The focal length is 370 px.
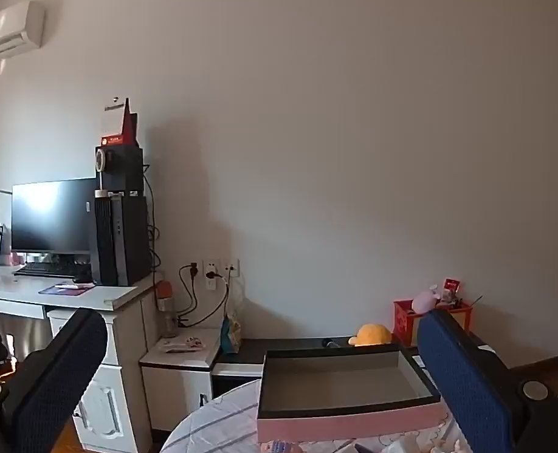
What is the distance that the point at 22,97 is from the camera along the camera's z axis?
1.727 m

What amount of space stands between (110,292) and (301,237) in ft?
2.835

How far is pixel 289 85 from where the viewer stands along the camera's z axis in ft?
5.491

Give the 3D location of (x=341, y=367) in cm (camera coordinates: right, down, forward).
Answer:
(12.9, 29.0, 72.6)

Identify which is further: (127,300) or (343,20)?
(343,20)

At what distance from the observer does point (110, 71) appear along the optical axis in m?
1.700

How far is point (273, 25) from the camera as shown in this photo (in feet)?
5.448

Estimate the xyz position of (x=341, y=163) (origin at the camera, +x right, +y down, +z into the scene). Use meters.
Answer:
(0.289, -0.288, 1.683)

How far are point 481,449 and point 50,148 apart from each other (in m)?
2.154

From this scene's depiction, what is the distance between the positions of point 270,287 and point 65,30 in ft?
6.086

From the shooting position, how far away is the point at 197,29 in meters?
1.672

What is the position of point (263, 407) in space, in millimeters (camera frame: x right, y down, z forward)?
(-23, 305, 576)

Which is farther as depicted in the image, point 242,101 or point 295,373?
point 242,101

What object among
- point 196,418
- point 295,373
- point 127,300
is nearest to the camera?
point 196,418

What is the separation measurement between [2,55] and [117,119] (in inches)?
47.51

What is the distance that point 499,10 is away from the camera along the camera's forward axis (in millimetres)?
1606

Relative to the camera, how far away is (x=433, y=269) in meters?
1.694

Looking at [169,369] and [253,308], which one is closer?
[169,369]

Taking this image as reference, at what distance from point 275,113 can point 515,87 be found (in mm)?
1329

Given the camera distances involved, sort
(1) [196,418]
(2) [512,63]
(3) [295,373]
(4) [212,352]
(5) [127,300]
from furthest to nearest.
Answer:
(2) [512,63] → (4) [212,352] → (5) [127,300] → (3) [295,373] → (1) [196,418]

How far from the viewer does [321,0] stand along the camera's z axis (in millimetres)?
1645

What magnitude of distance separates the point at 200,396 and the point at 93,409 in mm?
445

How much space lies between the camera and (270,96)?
5.506 feet
